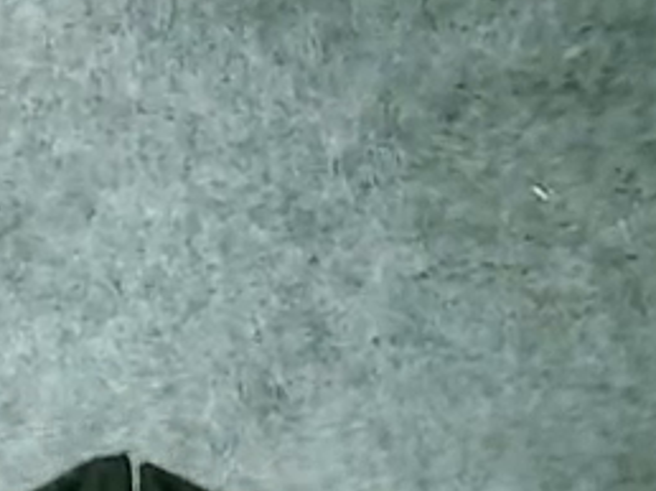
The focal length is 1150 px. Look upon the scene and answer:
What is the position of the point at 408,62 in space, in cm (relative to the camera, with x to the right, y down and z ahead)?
(1.5, -3.5, 22.5)

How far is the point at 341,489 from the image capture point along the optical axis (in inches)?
9.43

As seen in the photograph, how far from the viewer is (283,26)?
0.728ft

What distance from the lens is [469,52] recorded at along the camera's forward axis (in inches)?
8.88

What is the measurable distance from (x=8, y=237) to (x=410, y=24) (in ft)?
0.292

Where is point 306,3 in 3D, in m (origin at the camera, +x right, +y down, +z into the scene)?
(-0.004, -0.046, 0.221)

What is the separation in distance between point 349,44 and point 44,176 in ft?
0.213

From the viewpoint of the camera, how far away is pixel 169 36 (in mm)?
221

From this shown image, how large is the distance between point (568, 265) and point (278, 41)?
0.073 meters

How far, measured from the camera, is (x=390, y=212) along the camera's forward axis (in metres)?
0.230

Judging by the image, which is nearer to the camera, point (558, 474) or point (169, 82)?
point (169, 82)

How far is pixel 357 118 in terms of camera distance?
0.743 ft

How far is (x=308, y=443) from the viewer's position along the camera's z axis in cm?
23.7

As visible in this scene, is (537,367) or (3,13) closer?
(3,13)

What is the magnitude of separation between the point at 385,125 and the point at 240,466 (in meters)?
0.076

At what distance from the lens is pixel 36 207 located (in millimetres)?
224

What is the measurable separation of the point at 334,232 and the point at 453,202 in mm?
24

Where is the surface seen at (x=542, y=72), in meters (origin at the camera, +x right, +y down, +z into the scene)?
(0.041, -0.033, 0.227)

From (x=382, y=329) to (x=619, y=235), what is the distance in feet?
0.163

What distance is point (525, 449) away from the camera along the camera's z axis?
24.2 cm
